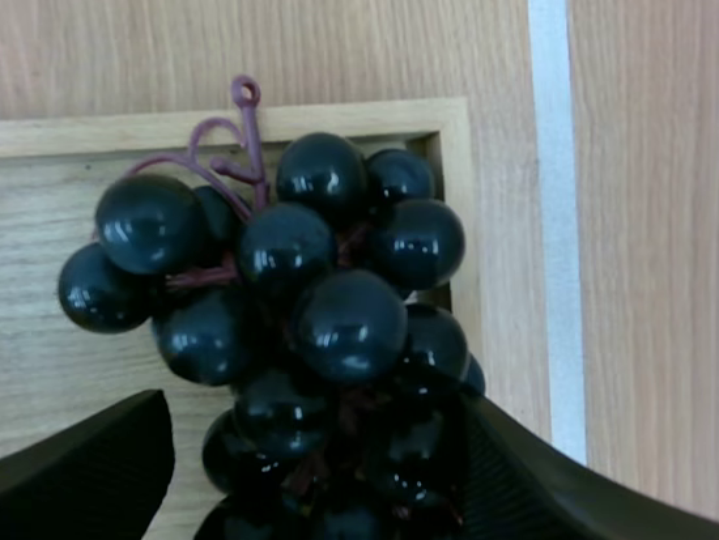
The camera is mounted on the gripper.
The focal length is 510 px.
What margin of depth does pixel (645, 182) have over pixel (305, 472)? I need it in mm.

47

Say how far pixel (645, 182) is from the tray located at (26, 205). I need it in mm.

178

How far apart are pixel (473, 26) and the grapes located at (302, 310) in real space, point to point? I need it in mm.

105

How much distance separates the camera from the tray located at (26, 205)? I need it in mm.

132

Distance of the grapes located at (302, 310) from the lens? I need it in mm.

90

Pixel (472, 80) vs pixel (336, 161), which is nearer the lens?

pixel (336, 161)

